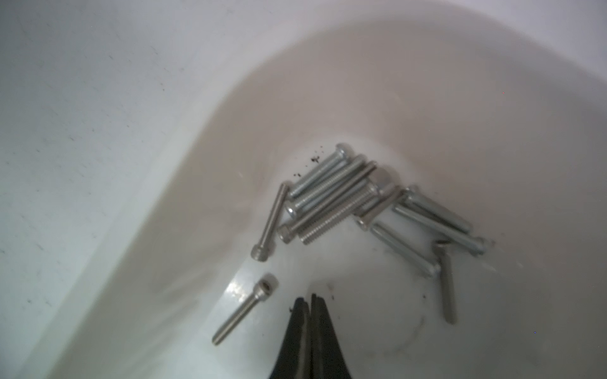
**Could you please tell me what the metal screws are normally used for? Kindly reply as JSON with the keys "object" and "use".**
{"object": "screws", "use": "fastening parts together"}

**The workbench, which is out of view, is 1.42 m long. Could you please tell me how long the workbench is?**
The workbench is 1.42 m long.

**Work out how far the spot at (187,353) is from the camera's viewpoint. Give it in inches.**
~4.0 inches

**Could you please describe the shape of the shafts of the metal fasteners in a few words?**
Long, thin and cylindrical

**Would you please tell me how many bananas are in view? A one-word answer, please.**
Zero

